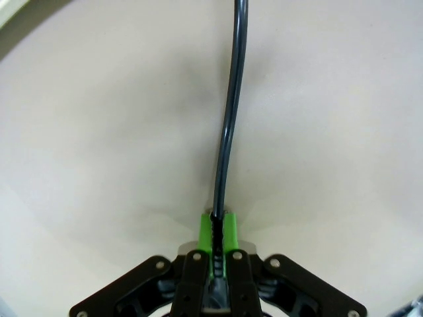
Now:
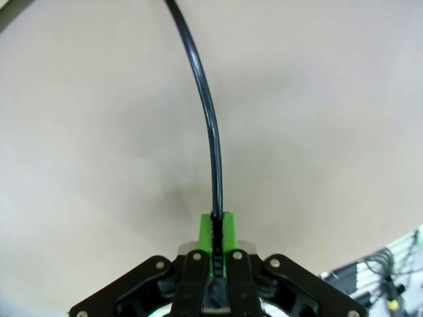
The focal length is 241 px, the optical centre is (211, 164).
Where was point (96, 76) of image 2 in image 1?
[297, 118]
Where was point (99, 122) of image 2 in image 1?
[292, 183]
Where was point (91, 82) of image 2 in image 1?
[288, 124]
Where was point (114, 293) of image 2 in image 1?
on the gripper
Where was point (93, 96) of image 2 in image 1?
[289, 145]
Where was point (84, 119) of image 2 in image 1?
[269, 178]
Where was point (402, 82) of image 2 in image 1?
out of view
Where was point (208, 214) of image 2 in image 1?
on the gripper
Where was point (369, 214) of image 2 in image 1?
out of view
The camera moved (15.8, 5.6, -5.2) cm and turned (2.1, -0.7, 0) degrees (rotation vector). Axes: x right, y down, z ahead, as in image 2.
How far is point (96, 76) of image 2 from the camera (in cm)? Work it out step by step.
Match in image 1: (297, 118)
Lens distortion: too large to triangulate
Depth by eye ≈ 19.0 cm
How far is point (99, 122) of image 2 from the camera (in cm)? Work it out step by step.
Match in image 1: (292, 183)
Lens distortion: too large to triangulate
Depth by eye ≈ 20.2 cm
